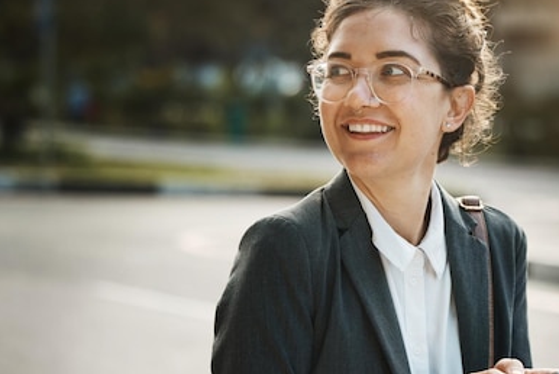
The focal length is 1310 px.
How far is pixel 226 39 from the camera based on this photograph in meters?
51.4

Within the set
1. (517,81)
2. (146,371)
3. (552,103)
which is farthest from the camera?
(517,81)

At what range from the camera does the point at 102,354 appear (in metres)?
7.42

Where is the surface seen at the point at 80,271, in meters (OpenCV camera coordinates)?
(-1.58, 0.67, 10.47)

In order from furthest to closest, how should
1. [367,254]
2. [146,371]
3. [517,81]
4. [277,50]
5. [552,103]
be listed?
[277,50] > [517,81] > [552,103] > [146,371] > [367,254]

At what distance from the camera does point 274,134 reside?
35196 millimetres

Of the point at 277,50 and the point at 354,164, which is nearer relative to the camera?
the point at 354,164

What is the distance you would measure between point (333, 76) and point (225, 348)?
1.68ft

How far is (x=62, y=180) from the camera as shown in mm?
18121

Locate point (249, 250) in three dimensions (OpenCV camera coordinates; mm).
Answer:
(-48, 102, 2136)

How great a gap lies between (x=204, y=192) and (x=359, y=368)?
625 inches

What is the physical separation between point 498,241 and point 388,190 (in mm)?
259

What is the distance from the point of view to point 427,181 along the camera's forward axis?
2339 millimetres

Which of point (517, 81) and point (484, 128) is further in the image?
point (517, 81)

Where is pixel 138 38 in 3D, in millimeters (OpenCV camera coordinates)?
(-4533, -4770, 42424)

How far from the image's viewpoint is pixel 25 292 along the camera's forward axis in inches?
373

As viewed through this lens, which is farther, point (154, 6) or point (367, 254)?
point (154, 6)

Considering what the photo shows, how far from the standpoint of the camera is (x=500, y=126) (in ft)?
96.7

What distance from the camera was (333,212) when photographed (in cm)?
224

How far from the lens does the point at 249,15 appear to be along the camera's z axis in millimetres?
47322

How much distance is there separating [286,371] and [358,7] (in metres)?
0.62

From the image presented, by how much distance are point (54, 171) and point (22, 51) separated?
1875cm

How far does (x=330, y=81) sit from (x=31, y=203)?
47.0 feet
